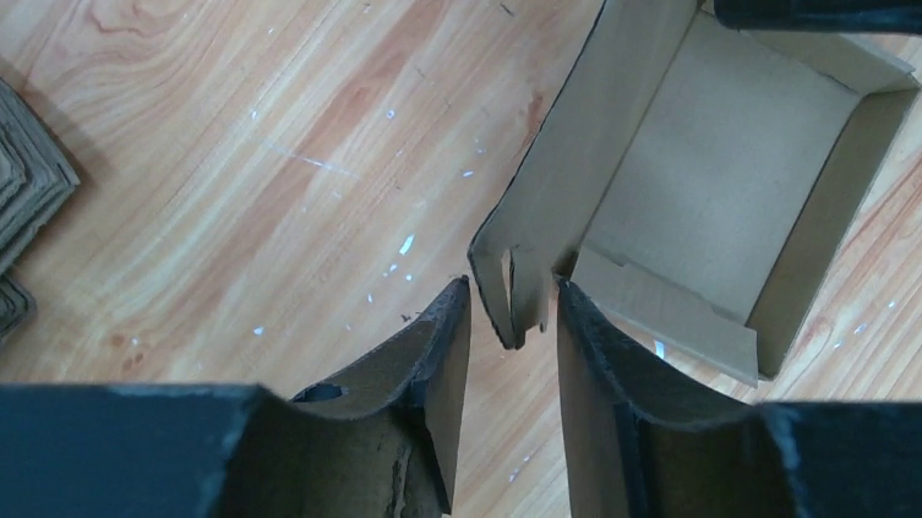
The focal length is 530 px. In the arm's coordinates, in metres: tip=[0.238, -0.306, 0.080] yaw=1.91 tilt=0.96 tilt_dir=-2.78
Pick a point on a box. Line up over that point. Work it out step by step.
Box: pixel (680, 200)
Spot straight below the gripper: (518, 283)
Gap right in the image ~ 0.066 m
Gap up in the image ~ 0.035 m
Image right, in the arm's axes = (cos(yaw), sin(yaw)) = (cos(1.91), sin(1.91)) = (-0.333, 0.943)
Image up, in the arm's axes = (-sin(yaw), cos(yaw)) = (-0.943, -0.333)
Move = gap right * image right + gap up * image up = 0.066 * (-0.333, 0.943) + 0.035 * (-0.943, -0.333) = (-0.055, 0.051) m
New position = tip + move = (0.238, -0.306) + (-0.055, 0.051) = (0.183, -0.255) m
Length of the move = sqrt((-0.055)**2 + 0.051**2) = 0.075 m
Lined up already (within 0.02 m)? 0.075 >= 0.02, so no
